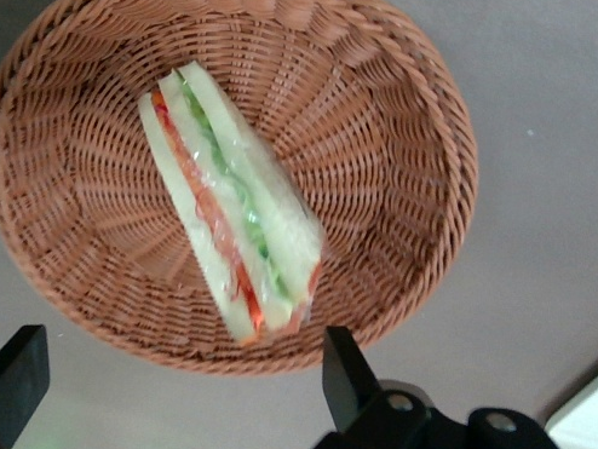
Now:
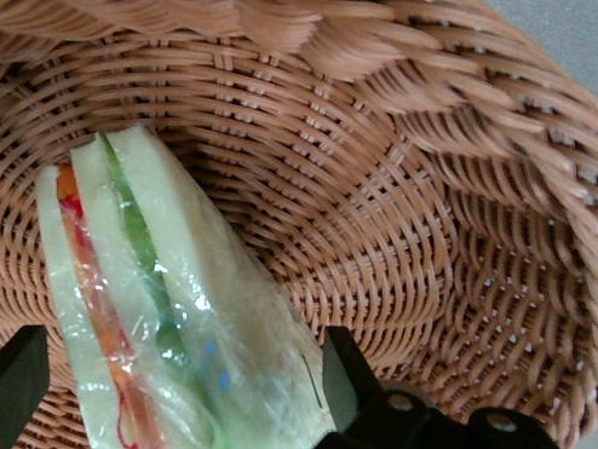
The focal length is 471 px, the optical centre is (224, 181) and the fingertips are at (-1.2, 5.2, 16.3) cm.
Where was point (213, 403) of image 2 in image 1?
[244, 182]
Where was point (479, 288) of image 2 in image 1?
[401, 152]
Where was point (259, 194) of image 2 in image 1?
[262, 102]
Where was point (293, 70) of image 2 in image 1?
[273, 28]
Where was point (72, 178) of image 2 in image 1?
[159, 94]
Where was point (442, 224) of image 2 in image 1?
[372, 115]
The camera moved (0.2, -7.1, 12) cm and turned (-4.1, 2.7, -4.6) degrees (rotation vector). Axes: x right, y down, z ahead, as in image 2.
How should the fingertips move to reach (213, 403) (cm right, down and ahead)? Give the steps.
Match in image 1: (244, 182)
Lens distortion: small
With the camera's turn undone = (244, 182) rotated by (4.1, -2.7, 4.6) degrees = (223, 149)
Shift in y = 149 − 403 = -254 px
Pixels from centre = 149 − 181 = -32 px
Depth = (focal length × move down − pixels from centre × move ahead) / shift = (471 × (-7.1) − (-32) × 12) / (-254) = (-3344.1 − (-384)) / (-254) = -2960.1 / (-254) = 11.7 cm
Right of the camera = (x − centre x) × depth / focal length = (213 − 224) × 11.7 / 471 = -0.3 cm
Down from the camera = (y − centre y) × depth / focal length = (403 − 181) × 11.7 / 471 = 5.5 cm
From the fingertips = (right, down, depth) − fingertips = (-0.3, 5.5, 11.7) − (-1.2, 5.2, 16.3) = (0.9, 0.3, -4.6) cm
If I closed now, would that point be between the fingertips? maybe
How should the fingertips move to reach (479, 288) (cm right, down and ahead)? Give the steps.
Match in image 1: (401, 152)
Lens distortion: small
With the camera's turn undone = (401, 152) rotated by (4.1, -2.7, 4.6) degrees = (380, 132)
Shift in y = 132 − 288 = -156 px
Pixels from centre = 132 − 181 = -49 px
Depth = (focal length × move down − pixels from centre × move ahead) / shift = (471 × (-7.1) − (-49) × 12) / (-156) = (-3344.1 − (-588)) / (-156) = -2756.1 / (-156) = 17.7 cm
Right of the camera = (x − centre x) × depth / focal length = (479 − 224) × 17.7 / 471 = 9.6 cm
Down from the camera = (y − centre y) × depth / focal length = (288 − 181) × 17.7 / 471 = 4.0 cm
From the fingertips = (right, down, depth) − fingertips = (9.6, 4.0, 17.7) − (-1.2, 5.2, 16.3) = (10.8, -1.2, 1.4) cm
If I closed now, would that point be between the fingertips? no
